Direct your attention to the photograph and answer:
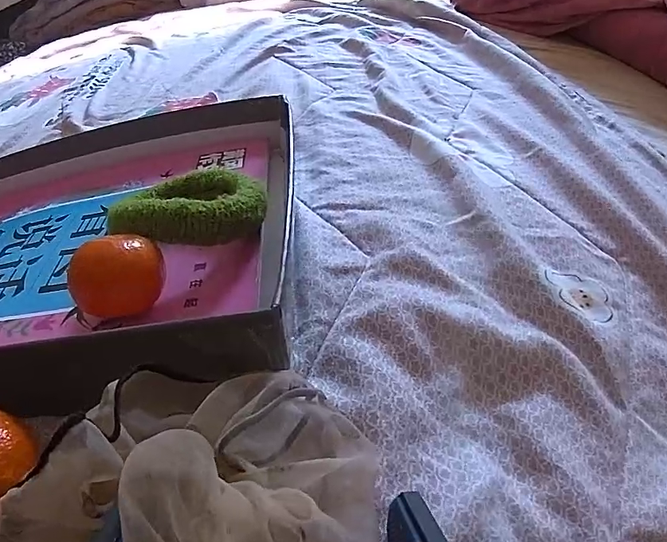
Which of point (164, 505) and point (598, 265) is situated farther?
point (598, 265)

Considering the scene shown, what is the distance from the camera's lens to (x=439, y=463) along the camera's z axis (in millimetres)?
133

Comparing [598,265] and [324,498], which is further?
[598,265]

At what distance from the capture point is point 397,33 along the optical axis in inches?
21.87

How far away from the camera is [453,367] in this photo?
0.532 ft

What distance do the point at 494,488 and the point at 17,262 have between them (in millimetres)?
256

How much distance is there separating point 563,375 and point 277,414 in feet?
0.331

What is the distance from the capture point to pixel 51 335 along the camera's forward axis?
18.0 cm

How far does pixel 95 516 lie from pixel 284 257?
0.097 meters

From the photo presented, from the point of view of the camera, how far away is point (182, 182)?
0.241 m

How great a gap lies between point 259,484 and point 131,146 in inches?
11.45

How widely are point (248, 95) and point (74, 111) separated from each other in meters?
0.192

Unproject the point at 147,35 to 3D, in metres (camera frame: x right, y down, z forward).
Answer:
(-0.281, -0.400, 0.696)

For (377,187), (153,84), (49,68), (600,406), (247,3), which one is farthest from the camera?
(247,3)

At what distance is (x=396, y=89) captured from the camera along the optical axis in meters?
0.396

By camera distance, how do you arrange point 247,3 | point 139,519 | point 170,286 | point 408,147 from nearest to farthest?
point 139,519 → point 170,286 → point 408,147 → point 247,3

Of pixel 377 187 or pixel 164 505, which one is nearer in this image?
pixel 164 505

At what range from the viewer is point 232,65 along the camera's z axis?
49.8 centimetres

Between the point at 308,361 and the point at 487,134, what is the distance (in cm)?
23.6

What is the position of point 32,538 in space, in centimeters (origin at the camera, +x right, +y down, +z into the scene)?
(-7.5, 6.4, 9.2)

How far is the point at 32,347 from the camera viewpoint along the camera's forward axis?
0.132m

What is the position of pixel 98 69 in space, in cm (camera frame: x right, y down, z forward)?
(-30.2, -29.1, 57.5)

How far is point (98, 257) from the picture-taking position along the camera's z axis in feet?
0.550
